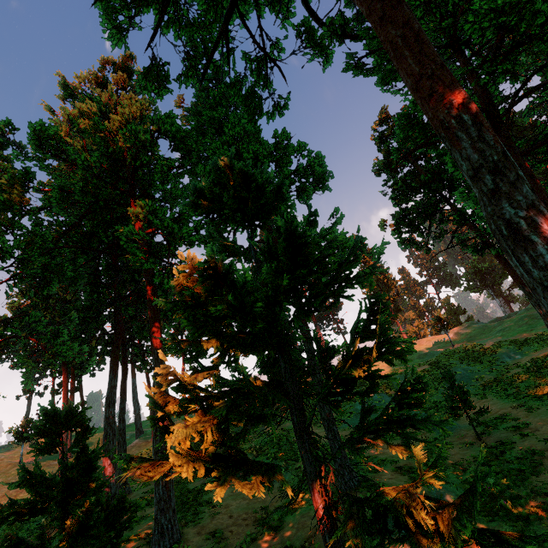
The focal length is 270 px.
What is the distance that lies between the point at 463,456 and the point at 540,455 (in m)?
2.98

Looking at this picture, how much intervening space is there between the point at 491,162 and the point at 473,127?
696 mm

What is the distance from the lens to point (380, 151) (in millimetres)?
26953

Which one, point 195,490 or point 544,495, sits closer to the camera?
point 544,495

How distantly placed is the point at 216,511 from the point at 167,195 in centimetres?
1776

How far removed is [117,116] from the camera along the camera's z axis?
13.6m

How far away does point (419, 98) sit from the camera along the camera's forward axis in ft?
17.8

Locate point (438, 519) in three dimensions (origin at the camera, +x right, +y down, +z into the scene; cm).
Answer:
(214, 318, 356)

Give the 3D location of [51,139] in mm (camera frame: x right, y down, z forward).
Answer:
(-9459, -5704, 11664)

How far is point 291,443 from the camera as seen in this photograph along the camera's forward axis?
63.1 feet

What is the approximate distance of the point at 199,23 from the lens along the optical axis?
10.9 m

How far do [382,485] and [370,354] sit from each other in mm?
10078

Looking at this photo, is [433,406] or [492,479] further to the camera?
[433,406]

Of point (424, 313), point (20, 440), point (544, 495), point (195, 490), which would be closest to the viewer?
point (544, 495)

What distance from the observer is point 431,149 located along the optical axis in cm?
1336

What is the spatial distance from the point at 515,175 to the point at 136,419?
5286 cm

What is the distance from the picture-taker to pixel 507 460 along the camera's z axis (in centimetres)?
1169

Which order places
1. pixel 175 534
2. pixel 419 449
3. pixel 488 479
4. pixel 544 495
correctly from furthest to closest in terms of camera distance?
pixel 175 534
pixel 488 479
pixel 544 495
pixel 419 449

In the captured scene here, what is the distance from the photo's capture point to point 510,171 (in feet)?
14.9

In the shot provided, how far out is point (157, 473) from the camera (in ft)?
15.8

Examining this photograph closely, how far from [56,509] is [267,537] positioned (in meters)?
7.28

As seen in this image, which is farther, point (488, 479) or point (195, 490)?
point (195, 490)

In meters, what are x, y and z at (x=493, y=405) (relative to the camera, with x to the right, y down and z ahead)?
(14.68, 8.78, 18.31)
